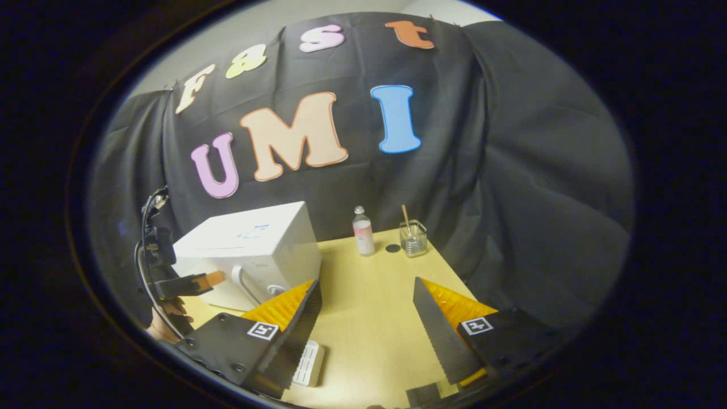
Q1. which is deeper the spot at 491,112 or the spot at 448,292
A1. The spot at 491,112

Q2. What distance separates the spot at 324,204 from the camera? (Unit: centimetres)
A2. 69.3 cm

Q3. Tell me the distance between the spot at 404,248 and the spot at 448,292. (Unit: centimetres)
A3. 50.8 cm

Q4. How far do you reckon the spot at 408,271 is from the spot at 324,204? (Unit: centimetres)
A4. 40.9 cm

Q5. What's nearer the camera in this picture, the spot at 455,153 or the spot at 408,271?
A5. The spot at 408,271

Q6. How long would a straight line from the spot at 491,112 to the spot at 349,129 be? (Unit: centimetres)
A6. 61.5 cm

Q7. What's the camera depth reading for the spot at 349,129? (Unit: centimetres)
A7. 58.0 cm

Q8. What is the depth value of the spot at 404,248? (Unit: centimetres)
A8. 60.1 cm

